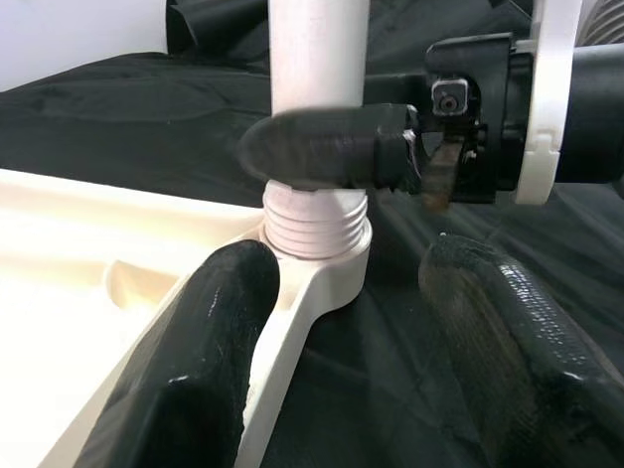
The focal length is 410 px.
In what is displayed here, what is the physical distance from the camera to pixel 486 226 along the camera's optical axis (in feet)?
0.991

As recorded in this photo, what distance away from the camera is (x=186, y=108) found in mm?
485

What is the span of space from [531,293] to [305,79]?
0.381ft

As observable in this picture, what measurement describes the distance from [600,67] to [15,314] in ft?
0.917

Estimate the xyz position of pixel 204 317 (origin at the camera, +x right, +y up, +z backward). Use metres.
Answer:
(-0.018, -0.014, -0.066)

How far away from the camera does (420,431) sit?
0.607 ft

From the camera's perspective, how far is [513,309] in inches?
2.55

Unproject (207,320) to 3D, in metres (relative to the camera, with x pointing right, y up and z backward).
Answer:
(-0.017, -0.014, -0.065)

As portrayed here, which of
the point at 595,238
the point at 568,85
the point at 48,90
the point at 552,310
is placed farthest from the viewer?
the point at 48,90

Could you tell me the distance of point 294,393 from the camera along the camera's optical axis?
7.81 inches

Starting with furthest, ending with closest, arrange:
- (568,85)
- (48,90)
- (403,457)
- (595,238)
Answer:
1. (48,90)
2. (595,238)
3. (403,457)
4. (568,85)

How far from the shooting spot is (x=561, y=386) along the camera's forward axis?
0.181 ft

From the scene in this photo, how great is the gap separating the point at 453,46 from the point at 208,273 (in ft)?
0.372

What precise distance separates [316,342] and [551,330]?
6.86 inches

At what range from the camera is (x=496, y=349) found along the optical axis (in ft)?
0.214

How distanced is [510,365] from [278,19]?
0.142 meters

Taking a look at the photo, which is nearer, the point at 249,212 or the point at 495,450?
the point at 495,450

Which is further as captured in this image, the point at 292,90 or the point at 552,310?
the point at 292,90

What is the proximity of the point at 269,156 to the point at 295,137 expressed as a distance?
1.4cm

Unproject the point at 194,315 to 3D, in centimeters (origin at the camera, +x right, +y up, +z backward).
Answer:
(-1.9, -1.3, -6.6)

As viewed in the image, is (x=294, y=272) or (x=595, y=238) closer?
(x=294, y=272)

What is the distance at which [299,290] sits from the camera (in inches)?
7.58

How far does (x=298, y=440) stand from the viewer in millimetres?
179
